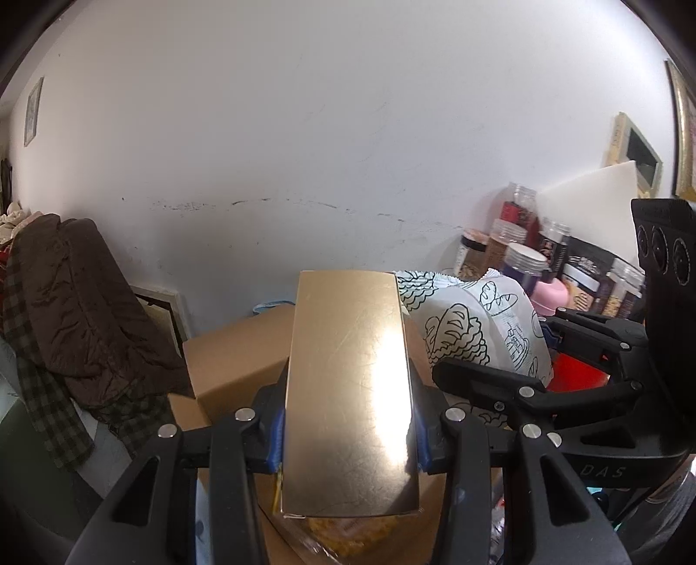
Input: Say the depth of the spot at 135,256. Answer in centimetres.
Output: approximately 63.4 cm
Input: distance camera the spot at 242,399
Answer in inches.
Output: approximately 10.1 in
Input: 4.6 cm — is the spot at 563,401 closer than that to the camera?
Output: no
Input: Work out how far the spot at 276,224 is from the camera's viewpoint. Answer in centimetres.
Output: approximately 52.9 cm
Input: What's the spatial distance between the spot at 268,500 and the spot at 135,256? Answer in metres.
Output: approximately 0.792 m
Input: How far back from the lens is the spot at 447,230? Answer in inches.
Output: approximately 18.9 in
